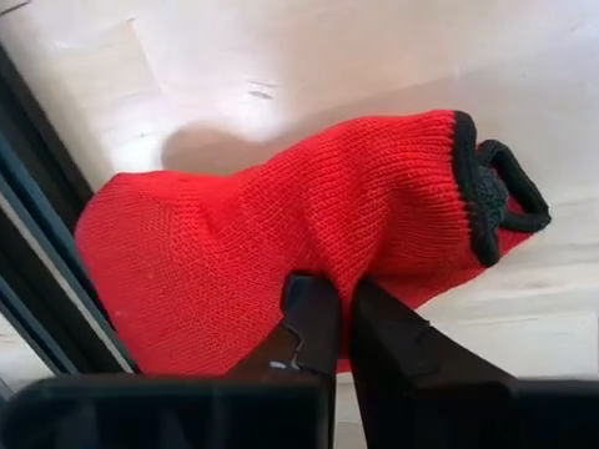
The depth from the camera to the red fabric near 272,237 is 0.113 meters.
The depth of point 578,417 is 0.035 meters.
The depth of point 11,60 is 0.153 meters.
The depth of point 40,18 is 0.145 meters.
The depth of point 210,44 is 0.137 meters.
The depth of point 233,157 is 0.157 meters.
